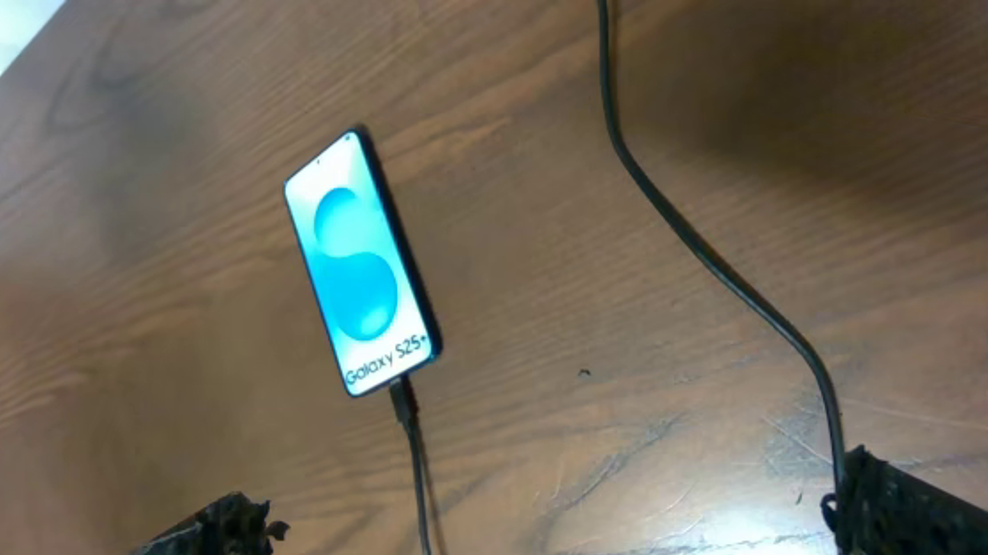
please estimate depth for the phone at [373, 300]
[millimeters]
348 millimeters
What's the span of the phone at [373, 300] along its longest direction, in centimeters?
15.3 centimeters
